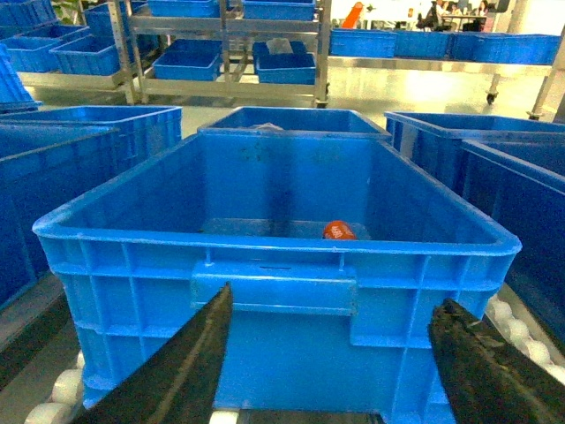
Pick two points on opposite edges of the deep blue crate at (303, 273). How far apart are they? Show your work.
Real size: about 29.6 cm
Edges: (47, 258), (499, 286)
Apparent size = sqrt((499 - 47)^2 + (286 - 258)^2) = 453 px
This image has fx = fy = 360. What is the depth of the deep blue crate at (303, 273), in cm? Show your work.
Depth = focal length * real size / apparent size = 360 * 29.6 / 453 = 23.5 cm
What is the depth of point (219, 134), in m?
0.601
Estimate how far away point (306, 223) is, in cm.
64.4
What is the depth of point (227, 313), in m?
0.101
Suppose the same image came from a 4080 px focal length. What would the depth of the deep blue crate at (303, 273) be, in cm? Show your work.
Depth = focal length * real size / apparent size = 4080 * 29.6 / 453 = 266.6 cm
